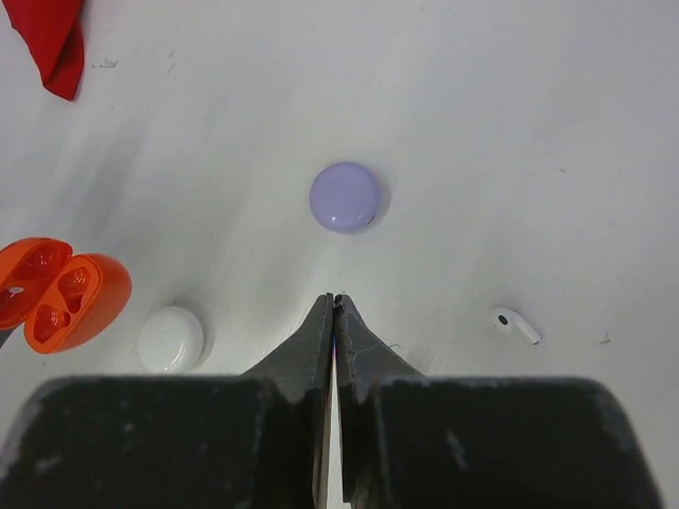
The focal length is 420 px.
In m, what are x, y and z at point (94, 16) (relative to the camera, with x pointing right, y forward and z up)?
(-0.229, 0.384, 0.225)

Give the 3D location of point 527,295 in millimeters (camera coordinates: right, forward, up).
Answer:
(117, 256, -24)

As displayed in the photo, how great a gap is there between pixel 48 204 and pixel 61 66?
0.430 ft

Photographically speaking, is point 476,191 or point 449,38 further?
point 449,38

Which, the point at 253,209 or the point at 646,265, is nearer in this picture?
the point at 646,265

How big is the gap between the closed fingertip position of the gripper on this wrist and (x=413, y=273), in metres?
0.14

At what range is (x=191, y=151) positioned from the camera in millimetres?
333

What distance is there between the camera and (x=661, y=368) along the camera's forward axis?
0.762ft

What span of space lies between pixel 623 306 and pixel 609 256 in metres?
0.03

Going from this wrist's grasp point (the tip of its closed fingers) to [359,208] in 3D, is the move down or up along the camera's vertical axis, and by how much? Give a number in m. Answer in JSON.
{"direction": "up", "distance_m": 0.048}

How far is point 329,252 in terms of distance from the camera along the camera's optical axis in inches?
11.45

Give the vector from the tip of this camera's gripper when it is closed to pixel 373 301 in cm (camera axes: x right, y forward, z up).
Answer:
(2.5, 12.8, -1.4)

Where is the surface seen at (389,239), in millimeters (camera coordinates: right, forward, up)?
(34, 282, 11)

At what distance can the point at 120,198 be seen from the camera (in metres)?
0.34

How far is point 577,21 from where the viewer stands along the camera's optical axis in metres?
0.28

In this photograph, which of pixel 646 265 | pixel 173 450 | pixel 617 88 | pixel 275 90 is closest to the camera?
pixel 173 450

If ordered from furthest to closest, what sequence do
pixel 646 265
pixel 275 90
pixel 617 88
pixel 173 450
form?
pixel 275 90, pixel 617 88, pixel 646 265, pixel 173 450

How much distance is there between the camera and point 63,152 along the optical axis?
36.6 cm

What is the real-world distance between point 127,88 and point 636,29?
39.0 cm

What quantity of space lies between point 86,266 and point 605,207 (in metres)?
0.28

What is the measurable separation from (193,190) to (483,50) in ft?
0.78

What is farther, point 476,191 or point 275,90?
point 275,90

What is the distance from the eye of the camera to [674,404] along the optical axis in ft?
0.75

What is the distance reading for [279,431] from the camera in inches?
1.46

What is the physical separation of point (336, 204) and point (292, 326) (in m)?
0.09

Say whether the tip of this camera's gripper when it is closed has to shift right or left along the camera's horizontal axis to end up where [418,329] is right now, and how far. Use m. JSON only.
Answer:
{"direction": "right", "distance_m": 0.053}

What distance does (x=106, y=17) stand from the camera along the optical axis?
0.38 metres
